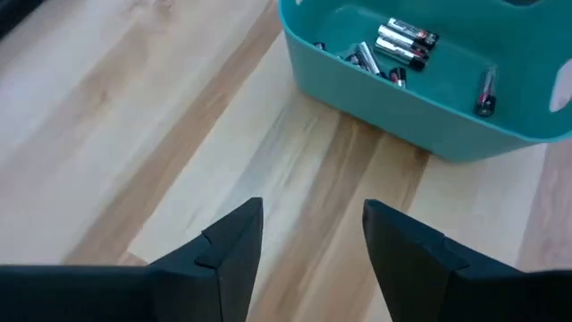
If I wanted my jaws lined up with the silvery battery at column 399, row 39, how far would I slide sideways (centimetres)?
From here, 9.2 cm right.
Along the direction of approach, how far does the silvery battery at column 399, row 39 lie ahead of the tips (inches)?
It's 7.6 in.
